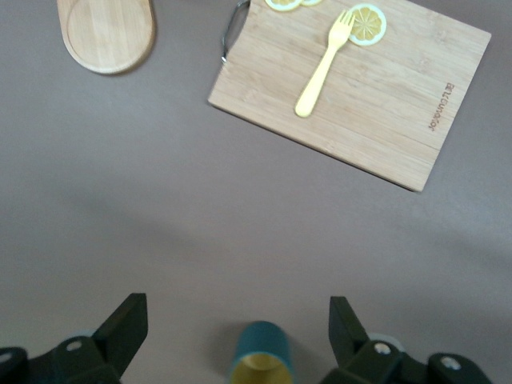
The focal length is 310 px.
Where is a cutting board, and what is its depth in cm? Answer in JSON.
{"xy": [390, 100], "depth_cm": 43.2}
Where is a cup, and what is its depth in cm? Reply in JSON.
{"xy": [262, 362], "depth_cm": 45.9}
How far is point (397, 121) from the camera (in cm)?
43.2
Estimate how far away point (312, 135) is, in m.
0.437
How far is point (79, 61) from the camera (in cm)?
45.8
